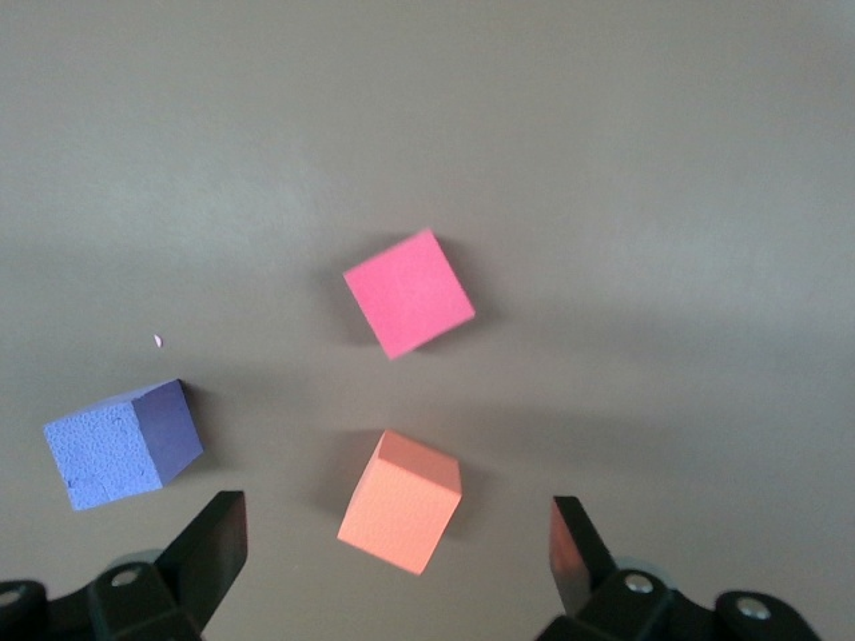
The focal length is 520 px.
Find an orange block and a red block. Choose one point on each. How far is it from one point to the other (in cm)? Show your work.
Orange block: at (401, 504), depth ≈ 32.5 cm
Red block: at (409, 293), depth ≈ 31.1 cm
Difference in the image plane ≈ 13.2 cm
Depth difference = 32.5 - 31.1 = 1.4 cm
Total distance = √(difference in the image plane² + depth difference²) = √(13.2² + 1.4²) = 13.3 cm
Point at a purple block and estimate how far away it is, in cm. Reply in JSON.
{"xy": [123, 444], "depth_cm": 32.1}
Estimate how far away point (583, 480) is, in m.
0.388
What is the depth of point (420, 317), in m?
0.313
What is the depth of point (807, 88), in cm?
35.5
